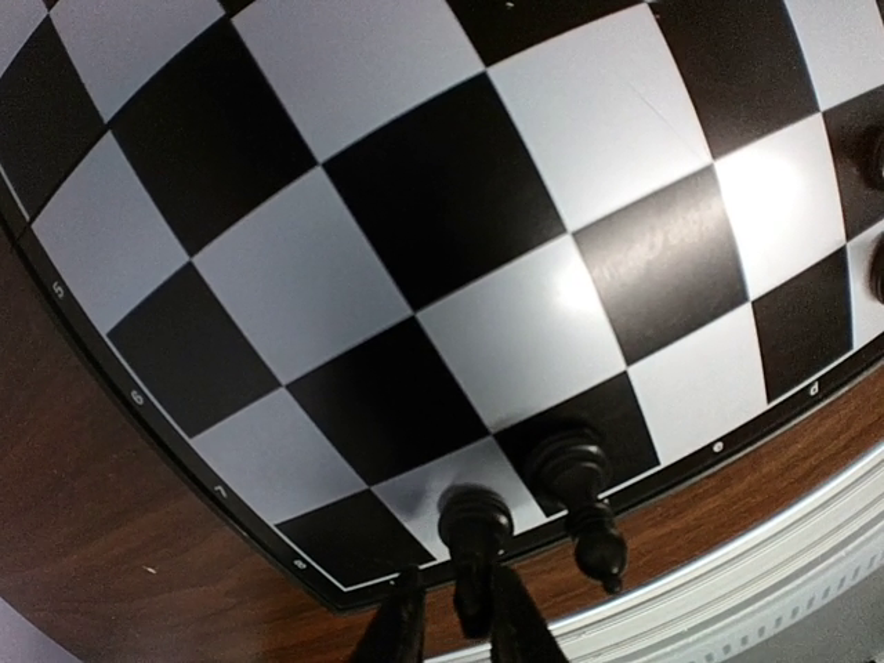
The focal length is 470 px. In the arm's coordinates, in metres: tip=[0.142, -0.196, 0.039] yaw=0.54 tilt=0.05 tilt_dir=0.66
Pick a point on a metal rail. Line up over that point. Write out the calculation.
Metal rail: at (774, 554)
Spot straight below the gripper: (456, 553)
Offset right in the picture ≈ 0.139 m
Offset up in the picture ≈ -0.059 m
Picture right, in the arm's axes = (cos(yaw), sin(yaw)) = (cos(0.54), sin(0.54)) = (0.858, 0.514)
Picture up, in the arm's axes = (-sin(yaw), cos(yaw)) = (-0.514, 0.858)
Move = offset right · picture right + offset up · picture up = 0.139 · (0.858, 0.514) + (-0.059) · (-0.514, 0.858) = (0.150, 0.021) m
Goal = tip + move = (0.142, -0.196) + (0.150, 0.021) = (0.292, -0.175) m
Distance to move = √(0.150² + 0.021²) = 0.151 m
Lined up already (within 0.02 m)? 0.151 ≥ 0.02, so no
